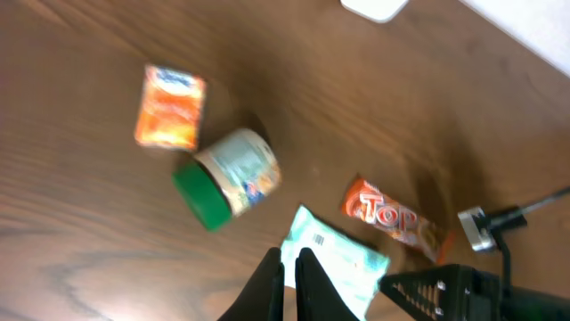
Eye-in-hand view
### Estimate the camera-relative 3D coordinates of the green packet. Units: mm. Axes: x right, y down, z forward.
(77, 121, 331)

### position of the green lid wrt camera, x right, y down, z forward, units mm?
(-72, 26, 241)

